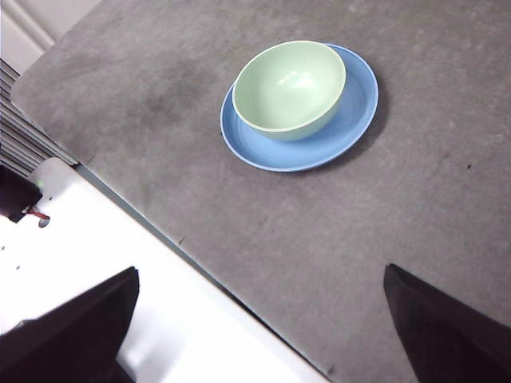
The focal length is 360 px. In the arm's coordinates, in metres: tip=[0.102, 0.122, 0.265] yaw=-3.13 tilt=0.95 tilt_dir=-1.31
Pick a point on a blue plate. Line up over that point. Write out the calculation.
Blue plate: pixel (265, 153)
Where the gripper would land: (352, 358)
Error right in the image ≈ -0.075 m
Error up in the image ≈ 0.234 m
Image right, in the arm's axes = (cos(yaw), sin(yaw)) = (cos(-3.13), sin(-3.13)) = (-1.000, -0.012)
Image up, in the arm's axes = (-sin(yaw), cos(yaw)) = (0.012, -1.000)
Move = error right × image right + error up × image up = -0.075 × (-1.000, -0.012) + 0.234 × (0.012, -1.000) = (0.078, -0.233) m
New position = tip + move = (0.102, 0.122) + (0.078, -0.233) = (0.180, -0.111) m
Distance to move = √(0.078² + (-0.233)²) = 0.246 m
Already lined up (within 0.02 m)? 0.246 ≥ 0.02, so no
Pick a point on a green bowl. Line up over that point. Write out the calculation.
Green bowl: pixel (288, 89)
Where the gripper would land: (352, 358)
Error right in the image ≈ -0.038 m
Error up in the image ≈ 0.321 m
Image right, in the arm's axes = (cos(yaw), sin(yaw)) = (cos(-3.13), sin(-3.13)) = (-1.000, -0.012)
Image up, in the arm's axes = (-sin(yaw), cos(yaw)) = (0.012, -1.000)
Move = error right × image right + error up × image up = -0.038 × (-1.000, -0.012) + 0.321 × (0.012, -1.000) = (0.042, -0.321) m
New position = tip + move = (0.102, 0.122) + (0.042, -0.321) = (0.144, -0.199) m
Distance to move = √(0.042² + (-0.321)²) = 0.324 m
Already lined up (within 0.02 m)? 0.324 ≥ 0.02, so no
